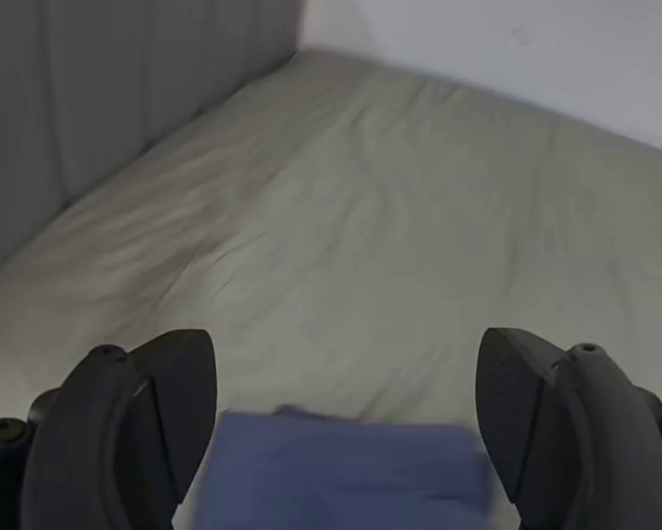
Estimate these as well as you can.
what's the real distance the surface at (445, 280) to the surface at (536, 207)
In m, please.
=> Roughly 0.257 m in a straight line.
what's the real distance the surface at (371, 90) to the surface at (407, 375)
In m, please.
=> Roughly 0.687 m in a straight line.
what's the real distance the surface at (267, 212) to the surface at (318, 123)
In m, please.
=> Roughly 0.274 m in a straight line.
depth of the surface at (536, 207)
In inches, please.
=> Its depth is about 24.0 in.
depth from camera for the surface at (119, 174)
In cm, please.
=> Depth: 53.5 cm.
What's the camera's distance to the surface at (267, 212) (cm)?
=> Maybe 52.6 cm.
